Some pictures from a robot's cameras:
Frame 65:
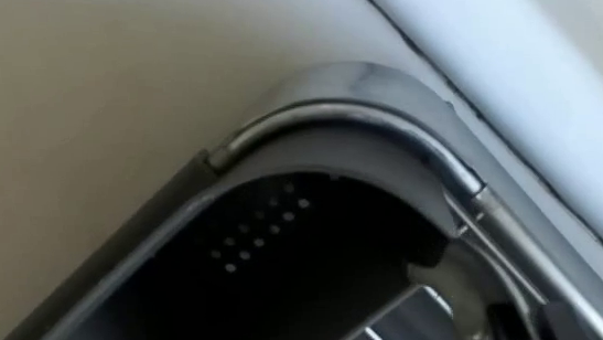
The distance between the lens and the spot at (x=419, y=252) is 204 millimeters.
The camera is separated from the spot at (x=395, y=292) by 201 millimeters.
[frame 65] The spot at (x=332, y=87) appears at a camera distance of 245 millimeters.
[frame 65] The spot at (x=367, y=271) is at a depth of 222 millimeters.
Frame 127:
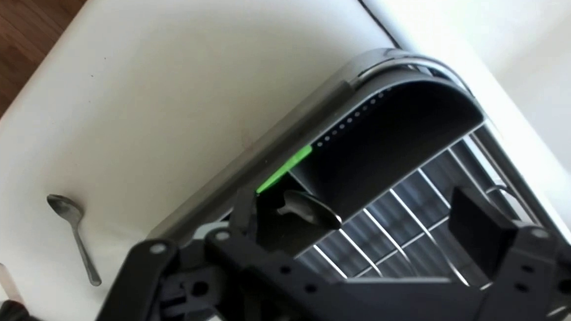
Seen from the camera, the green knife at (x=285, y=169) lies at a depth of 202 millimeters.
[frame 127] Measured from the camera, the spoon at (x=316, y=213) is 226 millimeters away.
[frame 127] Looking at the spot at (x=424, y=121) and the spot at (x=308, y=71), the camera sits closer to the spot at (x=424, y=121).
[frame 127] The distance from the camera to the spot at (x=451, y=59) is 320 millimeters.
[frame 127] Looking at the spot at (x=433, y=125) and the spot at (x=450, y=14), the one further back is the spot at (x=450, y=14).
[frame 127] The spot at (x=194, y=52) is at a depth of 337 millimeters.
